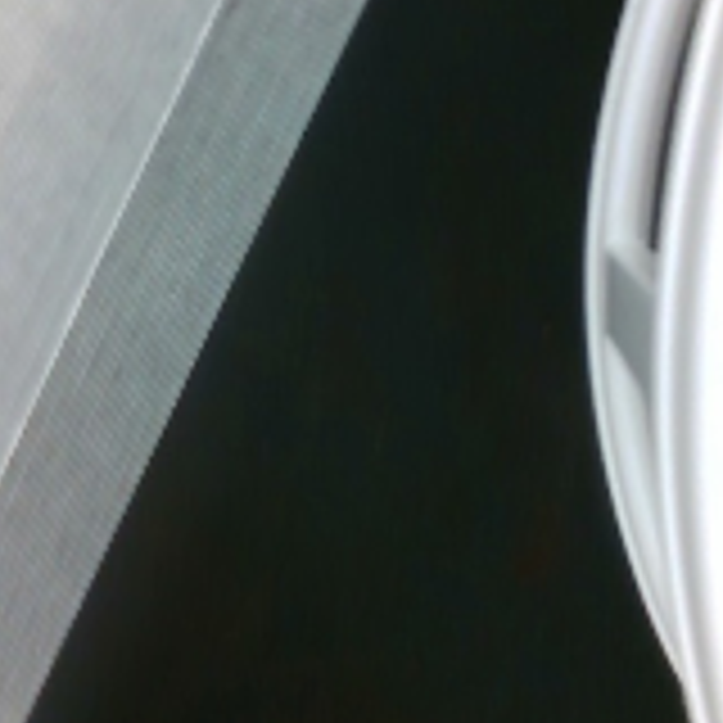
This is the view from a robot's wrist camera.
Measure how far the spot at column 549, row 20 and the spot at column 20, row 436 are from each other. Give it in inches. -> 8.4 in
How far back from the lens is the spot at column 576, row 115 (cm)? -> 38.1 cm
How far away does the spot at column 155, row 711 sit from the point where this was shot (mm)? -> 411 mm
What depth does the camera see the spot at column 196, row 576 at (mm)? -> 406 mm
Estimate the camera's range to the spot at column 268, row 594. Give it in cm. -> 40.4 cm
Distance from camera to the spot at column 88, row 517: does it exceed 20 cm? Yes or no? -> yes
